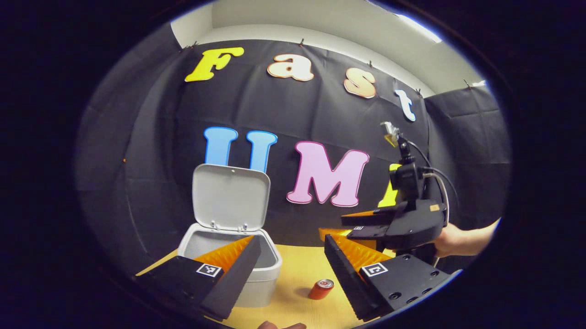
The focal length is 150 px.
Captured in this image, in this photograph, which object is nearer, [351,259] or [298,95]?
[351,259]

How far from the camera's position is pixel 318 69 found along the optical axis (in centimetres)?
61.3

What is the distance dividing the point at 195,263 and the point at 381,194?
82.8 centimetres

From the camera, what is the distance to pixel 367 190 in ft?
2.203

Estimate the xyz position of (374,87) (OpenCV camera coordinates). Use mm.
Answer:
(484, -545, 635)

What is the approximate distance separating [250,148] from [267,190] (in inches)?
11.79

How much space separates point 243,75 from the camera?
1.857 ft

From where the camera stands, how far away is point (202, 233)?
12.07 inches

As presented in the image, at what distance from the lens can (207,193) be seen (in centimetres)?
31.2

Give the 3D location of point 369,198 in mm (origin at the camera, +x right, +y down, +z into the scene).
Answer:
(403, 176, 676)

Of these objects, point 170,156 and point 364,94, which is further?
point 364,94

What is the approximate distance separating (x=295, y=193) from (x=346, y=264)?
580 mm

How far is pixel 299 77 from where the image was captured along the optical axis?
2.006ft

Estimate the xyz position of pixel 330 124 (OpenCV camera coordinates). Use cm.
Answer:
(17.6, -23.2, 63.7)

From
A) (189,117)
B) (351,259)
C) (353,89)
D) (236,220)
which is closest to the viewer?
(351,259)

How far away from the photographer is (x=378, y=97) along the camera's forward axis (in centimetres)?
64.0

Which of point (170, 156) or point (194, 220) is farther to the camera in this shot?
point (194, 220)

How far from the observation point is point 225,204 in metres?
0.338

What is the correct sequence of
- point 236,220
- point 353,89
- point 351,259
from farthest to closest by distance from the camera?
point 353,89, point 236,220, point 351,259

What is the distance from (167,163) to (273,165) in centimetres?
57.3

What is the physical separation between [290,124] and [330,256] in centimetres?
60.2

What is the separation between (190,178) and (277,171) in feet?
1.437

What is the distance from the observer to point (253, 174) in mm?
354
